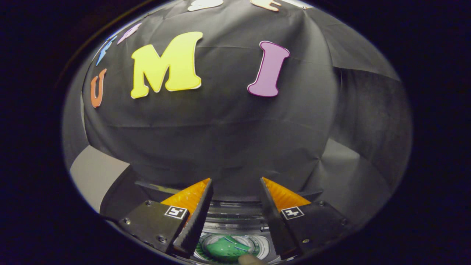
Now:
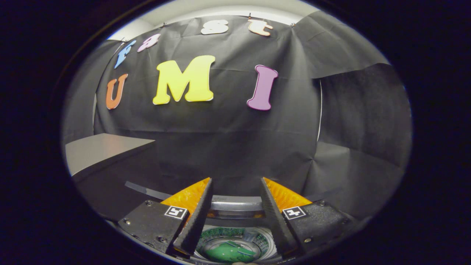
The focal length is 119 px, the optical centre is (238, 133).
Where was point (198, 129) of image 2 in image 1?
[186, 123]
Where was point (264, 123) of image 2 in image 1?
[269, 111]
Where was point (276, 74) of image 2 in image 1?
[287, 53]
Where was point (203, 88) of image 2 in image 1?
[187, 73]
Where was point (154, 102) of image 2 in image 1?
[132, 96]
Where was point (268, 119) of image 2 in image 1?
[274, 106]
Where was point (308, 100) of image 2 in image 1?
[324, 89]
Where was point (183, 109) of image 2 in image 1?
[166, 100]
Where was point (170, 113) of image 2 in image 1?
[151, 106]
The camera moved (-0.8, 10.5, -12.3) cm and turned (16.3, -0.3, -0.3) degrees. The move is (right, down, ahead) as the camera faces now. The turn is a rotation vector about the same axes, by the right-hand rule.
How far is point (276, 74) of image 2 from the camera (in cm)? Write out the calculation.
Same point in image 1: (287, 53)
Lens distortion: too large to triangulate
Depth ≈ 54.2 cm
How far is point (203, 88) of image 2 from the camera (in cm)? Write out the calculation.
Same point in image 1: (187, 73)
Lens distortion: too large to triangulate
Depth ≈ 53.6 cm
